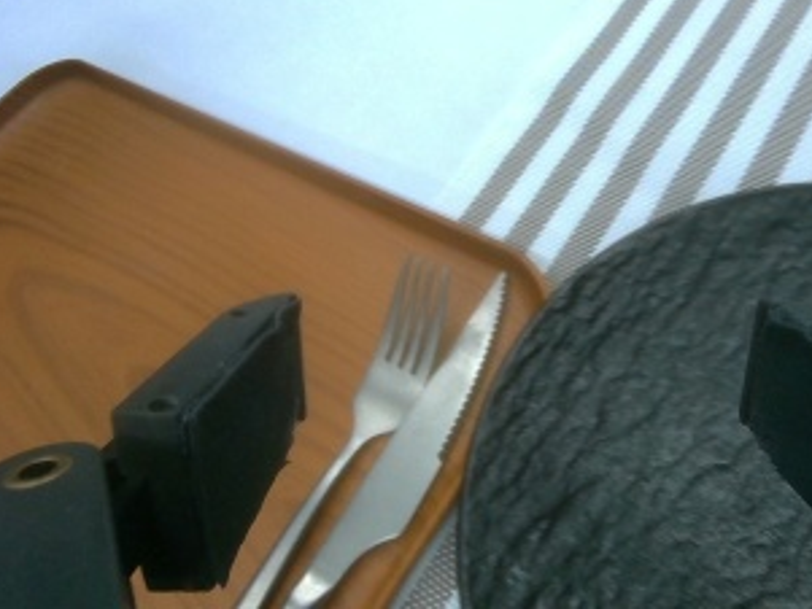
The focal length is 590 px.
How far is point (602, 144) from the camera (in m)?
0.243
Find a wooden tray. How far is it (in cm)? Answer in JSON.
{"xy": [106, 216], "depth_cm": 29.3}
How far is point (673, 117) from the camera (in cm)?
24.2
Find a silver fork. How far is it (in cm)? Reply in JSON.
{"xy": [400, 370], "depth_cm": 21.0}
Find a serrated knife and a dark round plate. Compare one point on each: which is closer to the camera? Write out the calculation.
Serrated knife: pixel (379, 510), depth ≈ 18.6 cm
Dark round plate: pixel (635, 510), depth ≈ 16.1 cm
Depths: 16.1 < 18.6
Answer: dark round plate
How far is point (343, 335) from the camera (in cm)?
22.6
